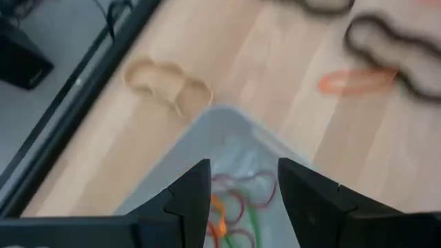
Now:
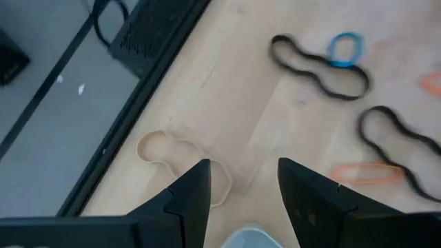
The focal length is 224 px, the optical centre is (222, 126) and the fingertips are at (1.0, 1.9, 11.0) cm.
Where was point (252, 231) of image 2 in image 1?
[222, 109]
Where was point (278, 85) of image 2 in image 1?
[261, 11]
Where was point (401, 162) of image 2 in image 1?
[393, 66]
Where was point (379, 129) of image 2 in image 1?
[368, 38]
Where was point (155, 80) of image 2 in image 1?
[148, 9]
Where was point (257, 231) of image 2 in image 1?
[227, 108]
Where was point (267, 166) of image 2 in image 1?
[251, 83]
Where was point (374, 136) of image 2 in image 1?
[363, 44]
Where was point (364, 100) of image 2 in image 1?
[351, 13]
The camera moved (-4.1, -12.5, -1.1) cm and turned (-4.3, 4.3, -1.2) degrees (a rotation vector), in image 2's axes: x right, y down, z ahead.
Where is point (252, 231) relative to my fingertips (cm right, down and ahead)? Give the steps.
Same point in image 1: (222, 109)
Lens distortion: small
Without the rotation = (222, 109) rotated by (4.3, -4.3, 1.2) degrees = (206, 92)
Disparity in y = 92 - 231 = -139 px
Pixels from centre = 92 - 126 = -34 px
Depth = (focal length * move down - pixels from centre * move ahead) / disparity = (224 * (-12.5) - (-34) * (-1.1)) / (-139) = (-2800 - 37.4) / (-139) = -2837.4 / (-139) = 20.4 cm
Right of the camera = (x - centre x) * depth / focal length = (252 - 222) * 20.4 / 224 = 2.7 cm
Down from the camera = (y - centre y) * depth / focal length = (231 - 126) * 20.4 / 224 = 9.6 cm
From the fingertips = (right, down, depth) - fingertips = (2.7, 9.6, 20.4) - (1.0, 1.9, 11.0) = (1.7, 7.7, 9.4) cm
Would the fingertips close on that exact spot? no
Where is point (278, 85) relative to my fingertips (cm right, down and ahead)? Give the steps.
Same point in image 1: (261, 11)
Lens distortion: small
Without the rotation = (261, 11) rotated by (4.3, -4.3, 1.2) degrees = (248, -9)
Disparity in y = -9 - 85 = -94 px
Pixels from centre = -9 - 126 = -135 px
Depth = (focal length * move down - pixels from centre * move ahead) / disparity = (224 * (-12.5) - (-135) * (-1.1)) / (-94) = (-2800 - 148.5) / (-94) = -2948.5 / (-94) = 31.4 cm
Right of the camera = (x - centre x) * depth / focal length = (278 - 222) * 31.4 / 224 = 7.8 cm
Down from the camera = (y - centre y) * depth / focal length = (85 - 126) * 31.4 / 224 = -5.7 cm
From the fingertips = (right, down, depth) - fingertips = (7.8, -5.7, 31.4) - (1.0, 1.9, 11.0) = (6.8, -7.6, 20.4) cm
Would the fingertips close on that exact spot? no
